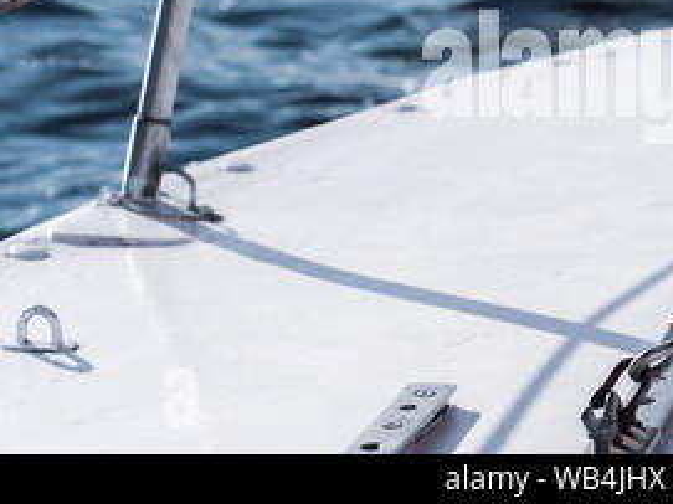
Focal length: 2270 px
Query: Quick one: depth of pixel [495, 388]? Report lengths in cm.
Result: approximately 156.5 centimetres
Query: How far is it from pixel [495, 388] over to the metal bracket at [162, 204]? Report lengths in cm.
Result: approximately 41.8 centimetres
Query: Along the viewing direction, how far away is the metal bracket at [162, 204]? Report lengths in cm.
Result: approximately 185.5 centimetres
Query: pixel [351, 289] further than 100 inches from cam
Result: no
